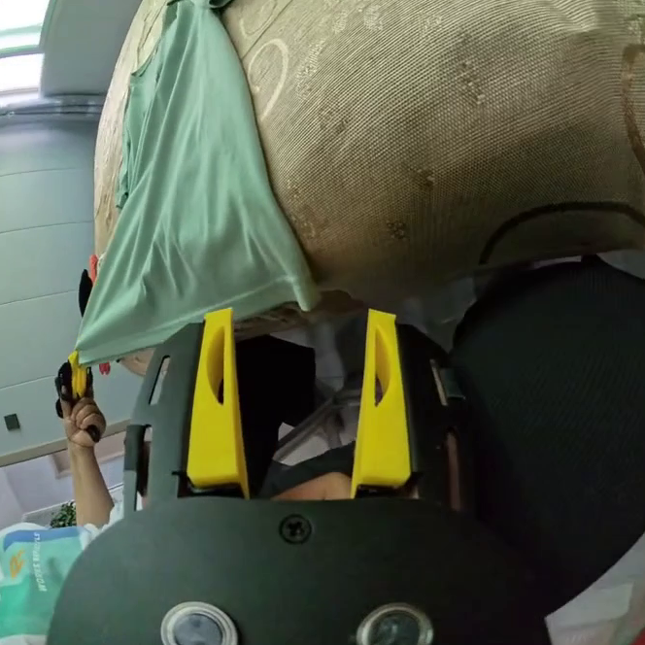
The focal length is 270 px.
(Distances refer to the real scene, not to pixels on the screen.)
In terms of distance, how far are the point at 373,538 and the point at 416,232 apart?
0.15m

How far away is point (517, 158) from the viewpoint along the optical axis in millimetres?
94

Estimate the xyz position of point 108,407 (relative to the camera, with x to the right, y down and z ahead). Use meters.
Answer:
(-1.461, 0.586, 1.440)

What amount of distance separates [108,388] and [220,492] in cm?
205.9

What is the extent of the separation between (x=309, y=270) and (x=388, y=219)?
64 mm

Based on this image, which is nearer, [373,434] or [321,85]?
[373,434]

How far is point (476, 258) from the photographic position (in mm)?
176

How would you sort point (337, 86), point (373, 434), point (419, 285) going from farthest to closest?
point (419, 285), point (337, 86), point (373, 434)

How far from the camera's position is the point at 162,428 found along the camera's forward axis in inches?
2.58

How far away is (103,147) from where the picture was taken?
2.825 feet

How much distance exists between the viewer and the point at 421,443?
0.07m

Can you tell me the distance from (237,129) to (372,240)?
0.14 metres

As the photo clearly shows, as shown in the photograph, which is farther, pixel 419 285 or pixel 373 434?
pixel 419 285

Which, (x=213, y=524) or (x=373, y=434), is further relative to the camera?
(x=373, y=434)

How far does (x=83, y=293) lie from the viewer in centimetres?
78.9

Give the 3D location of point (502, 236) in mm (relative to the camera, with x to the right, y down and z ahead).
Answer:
(116, -55, 148)

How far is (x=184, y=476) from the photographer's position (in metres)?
0.06

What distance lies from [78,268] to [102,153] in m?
0.98

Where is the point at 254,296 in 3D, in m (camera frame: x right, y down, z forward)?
(-0.055, -0.021, 0.217)

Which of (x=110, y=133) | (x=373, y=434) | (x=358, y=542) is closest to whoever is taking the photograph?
(x=358, y=542)

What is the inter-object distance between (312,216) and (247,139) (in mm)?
81

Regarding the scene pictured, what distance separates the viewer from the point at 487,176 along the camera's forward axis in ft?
0.35

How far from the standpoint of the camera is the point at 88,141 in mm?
1460
